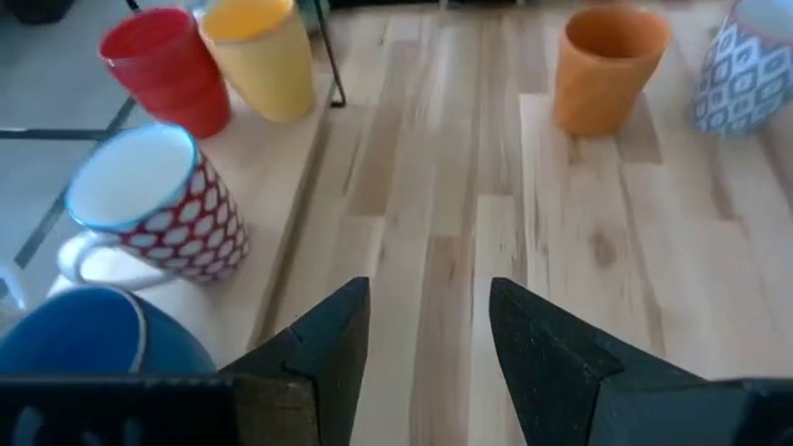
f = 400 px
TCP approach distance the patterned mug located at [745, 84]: 26.4 cm.
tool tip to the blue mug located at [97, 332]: 22.8 cm.
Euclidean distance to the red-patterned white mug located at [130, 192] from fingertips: 24.7 cm.
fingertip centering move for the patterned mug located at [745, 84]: Right: 28.4 cm, up: 5.3 cm.
